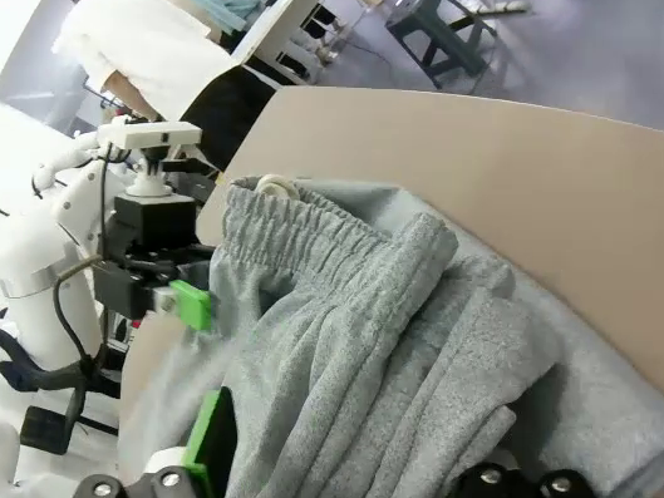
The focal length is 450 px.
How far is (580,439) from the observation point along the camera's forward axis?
107mm

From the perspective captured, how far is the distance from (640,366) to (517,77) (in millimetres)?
1840

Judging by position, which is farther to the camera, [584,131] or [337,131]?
[337,131]

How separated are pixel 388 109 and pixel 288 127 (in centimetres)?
24.1

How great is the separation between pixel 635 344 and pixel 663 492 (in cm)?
5.0

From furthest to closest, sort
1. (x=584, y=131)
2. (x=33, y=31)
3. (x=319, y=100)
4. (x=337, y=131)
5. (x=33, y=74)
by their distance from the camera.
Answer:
(x=33, y=74) > (x=33, y=31) > (x=319, y=100) > (x=337, y=131) > (x=584, y=131)

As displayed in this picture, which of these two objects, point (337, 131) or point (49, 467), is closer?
point (337, 131)

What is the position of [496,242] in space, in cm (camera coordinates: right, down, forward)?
(7.5, -0.4, 19.7)

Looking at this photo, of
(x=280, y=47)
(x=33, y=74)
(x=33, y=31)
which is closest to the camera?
(x=280, y=47)

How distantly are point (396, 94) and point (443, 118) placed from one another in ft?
0.30

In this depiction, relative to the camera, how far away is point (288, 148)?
0.52 m

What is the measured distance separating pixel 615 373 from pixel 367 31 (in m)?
3.82

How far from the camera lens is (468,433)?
9.8cm

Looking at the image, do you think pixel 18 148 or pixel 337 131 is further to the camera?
pixel 18 148

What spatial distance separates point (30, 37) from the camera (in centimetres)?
318.2

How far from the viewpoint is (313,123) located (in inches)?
19.25

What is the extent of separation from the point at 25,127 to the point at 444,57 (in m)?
3.44

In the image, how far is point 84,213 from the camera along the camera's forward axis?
0.33 meters

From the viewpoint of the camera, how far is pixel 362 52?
3.31m

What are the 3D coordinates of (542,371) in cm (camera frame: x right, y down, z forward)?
(5.8, 3.3, 11.2)

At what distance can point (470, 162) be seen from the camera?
9.41 inches

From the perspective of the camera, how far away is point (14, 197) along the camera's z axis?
3152mm

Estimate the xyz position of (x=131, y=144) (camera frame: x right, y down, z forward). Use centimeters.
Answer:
(-14.9, -7.9, 31.0)
